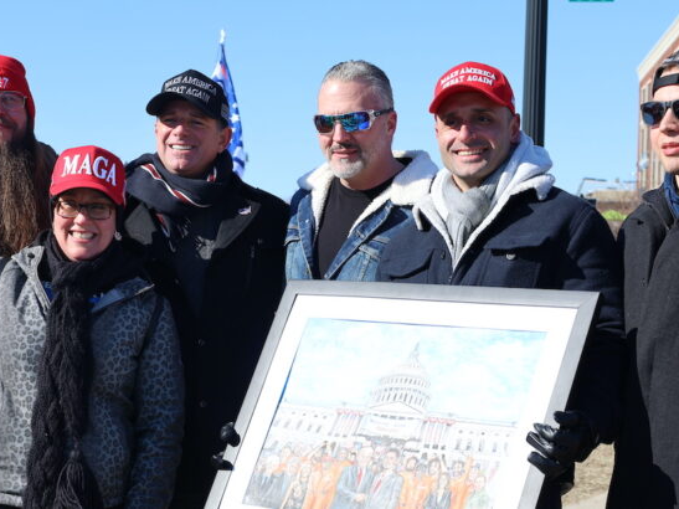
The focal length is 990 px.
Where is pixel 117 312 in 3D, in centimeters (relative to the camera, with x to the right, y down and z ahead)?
(-71, 18, 314)

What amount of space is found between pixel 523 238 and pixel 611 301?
12.8 inches

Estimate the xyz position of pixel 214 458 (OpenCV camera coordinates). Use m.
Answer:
(-0.35, 0.57, 2.75)

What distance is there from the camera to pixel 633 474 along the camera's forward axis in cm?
303

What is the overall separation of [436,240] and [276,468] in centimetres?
106

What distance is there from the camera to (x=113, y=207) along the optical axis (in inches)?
128

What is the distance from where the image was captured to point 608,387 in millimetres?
2882

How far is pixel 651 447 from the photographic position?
2.99m

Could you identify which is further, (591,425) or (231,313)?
(231,313)

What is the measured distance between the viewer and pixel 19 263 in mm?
3183

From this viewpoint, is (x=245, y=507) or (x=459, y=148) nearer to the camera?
(x=245, y=507)

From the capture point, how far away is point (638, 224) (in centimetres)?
328

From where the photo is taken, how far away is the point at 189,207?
3808mm

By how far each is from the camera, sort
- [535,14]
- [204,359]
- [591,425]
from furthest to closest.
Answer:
[535,14], [204,359], [591,425]

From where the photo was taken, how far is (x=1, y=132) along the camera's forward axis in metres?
3.78

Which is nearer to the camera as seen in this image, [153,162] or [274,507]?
[274,507]

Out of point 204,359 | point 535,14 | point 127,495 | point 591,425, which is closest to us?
point 591,425

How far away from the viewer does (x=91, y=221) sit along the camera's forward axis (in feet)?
10.5

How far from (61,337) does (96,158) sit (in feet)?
1.96

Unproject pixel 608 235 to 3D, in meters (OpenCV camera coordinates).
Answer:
(0.84, -0.06, 3.17)

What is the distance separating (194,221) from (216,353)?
1.74 feet

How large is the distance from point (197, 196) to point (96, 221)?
66cm

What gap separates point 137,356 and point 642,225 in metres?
1.67
